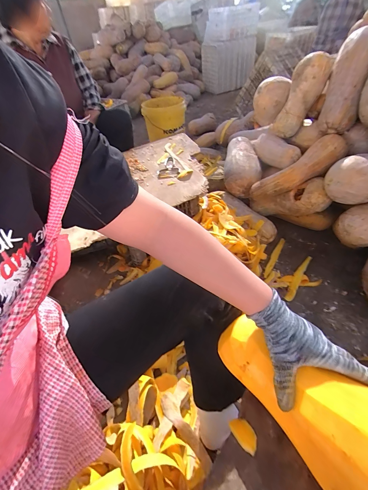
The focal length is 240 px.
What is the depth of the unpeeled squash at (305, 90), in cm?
95.4
